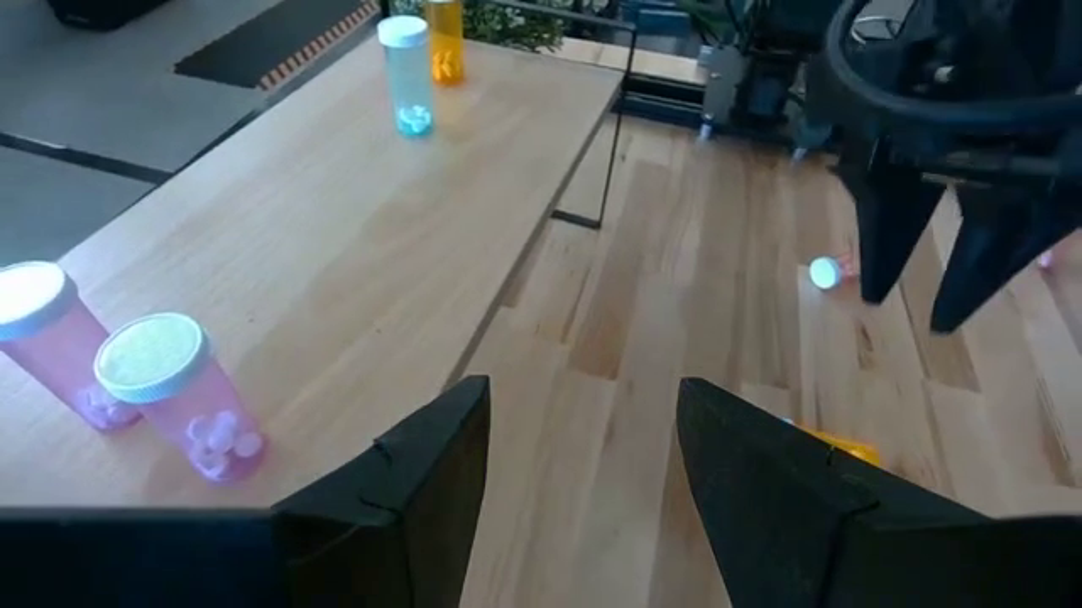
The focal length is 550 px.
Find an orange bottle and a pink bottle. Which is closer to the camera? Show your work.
Orange bottle: at (445, 76), depth ≈ 37.8 cm
Pink bottle: at (159, 370), depth ≈ 14.2 cm
Comparison: 14.2 < 37.8
Answer: pink bottle
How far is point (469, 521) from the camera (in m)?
0.084
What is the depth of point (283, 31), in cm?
272.8
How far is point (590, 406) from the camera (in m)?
0.391
